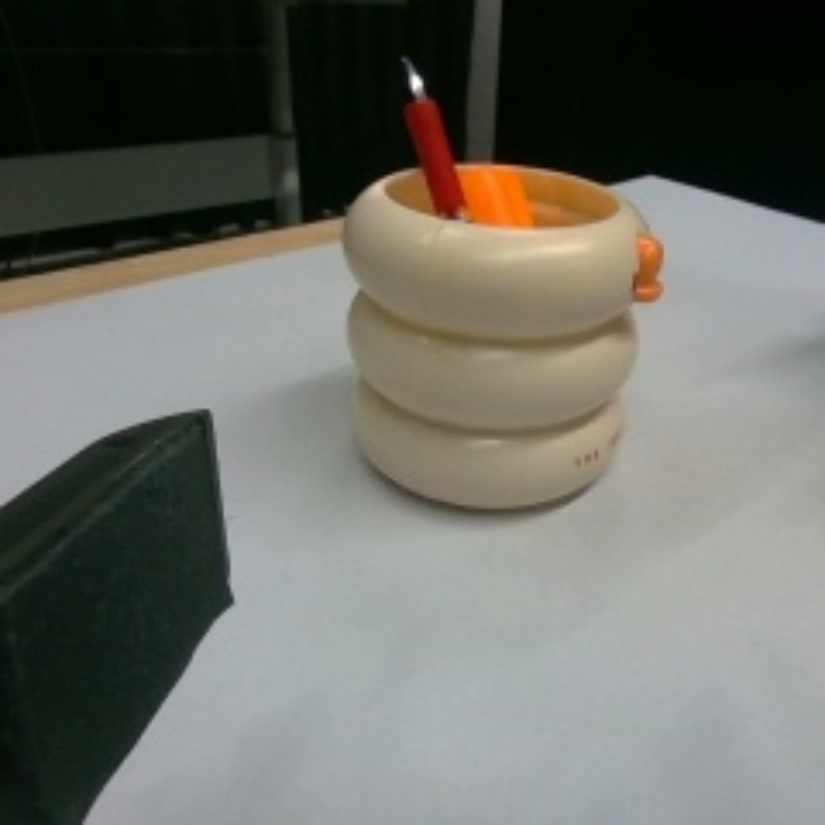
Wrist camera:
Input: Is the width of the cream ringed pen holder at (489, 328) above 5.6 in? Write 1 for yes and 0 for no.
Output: 0
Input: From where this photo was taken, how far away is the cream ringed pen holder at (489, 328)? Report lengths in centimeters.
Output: about 22.3 cm
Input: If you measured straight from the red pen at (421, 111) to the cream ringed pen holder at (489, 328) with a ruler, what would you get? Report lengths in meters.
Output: about 0.092 m
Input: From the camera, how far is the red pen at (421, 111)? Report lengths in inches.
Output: about 10.2 in
